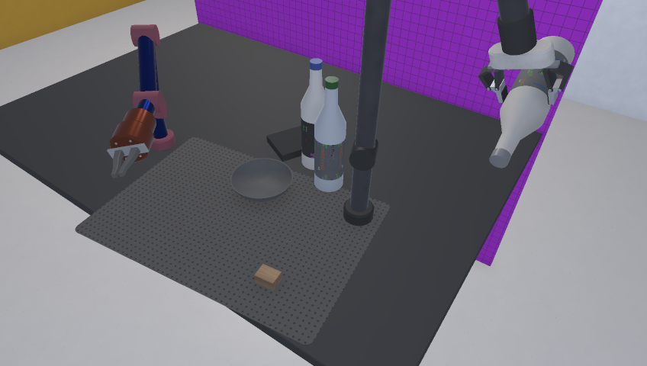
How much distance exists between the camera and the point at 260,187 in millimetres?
1144

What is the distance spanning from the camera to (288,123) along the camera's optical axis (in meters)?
1.382

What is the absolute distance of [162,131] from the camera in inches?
48.81

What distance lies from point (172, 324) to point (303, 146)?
85.6cm

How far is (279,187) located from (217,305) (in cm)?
70.5

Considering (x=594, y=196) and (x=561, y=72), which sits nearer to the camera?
(x=561, y=72)

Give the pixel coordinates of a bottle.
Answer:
(526, 104)

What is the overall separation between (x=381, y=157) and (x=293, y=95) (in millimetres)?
430

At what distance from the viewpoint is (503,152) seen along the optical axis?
0.728 m

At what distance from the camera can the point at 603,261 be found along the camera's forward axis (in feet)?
5.940

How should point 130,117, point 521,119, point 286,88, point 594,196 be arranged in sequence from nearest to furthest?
point 521,119 < point 130,117 < point 286,88 < point 594,196

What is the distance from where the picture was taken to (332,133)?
1.023 meters

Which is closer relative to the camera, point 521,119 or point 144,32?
point 521,119

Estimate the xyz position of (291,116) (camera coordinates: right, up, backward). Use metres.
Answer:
(-0.101, 0.213, -1.412)

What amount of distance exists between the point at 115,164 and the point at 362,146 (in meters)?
0.521

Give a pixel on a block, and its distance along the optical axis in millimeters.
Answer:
[268,277], 908 millimeters

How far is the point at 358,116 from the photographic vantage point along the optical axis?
88.2 centimetres

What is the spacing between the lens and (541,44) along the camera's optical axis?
708 millimetres

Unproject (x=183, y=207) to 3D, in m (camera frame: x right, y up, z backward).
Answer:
(-0.346, -0.059, -1.092)
